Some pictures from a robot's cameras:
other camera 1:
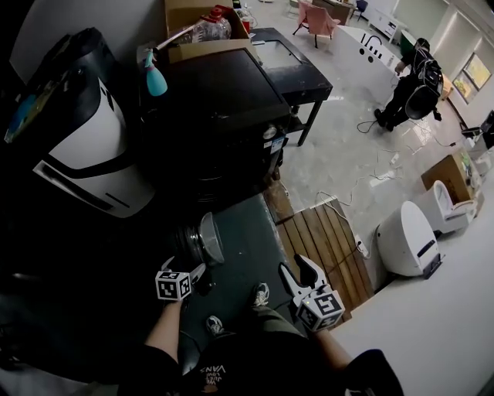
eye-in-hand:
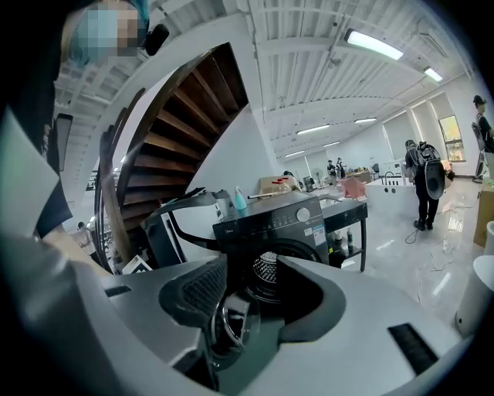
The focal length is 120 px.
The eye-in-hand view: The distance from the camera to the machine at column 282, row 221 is 0.56 metres.
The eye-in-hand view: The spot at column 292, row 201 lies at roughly 0.60 metres from the camera.
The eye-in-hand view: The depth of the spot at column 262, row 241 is 0.58 metres.
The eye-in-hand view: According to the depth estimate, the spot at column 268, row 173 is 2.00 metres from the camera.
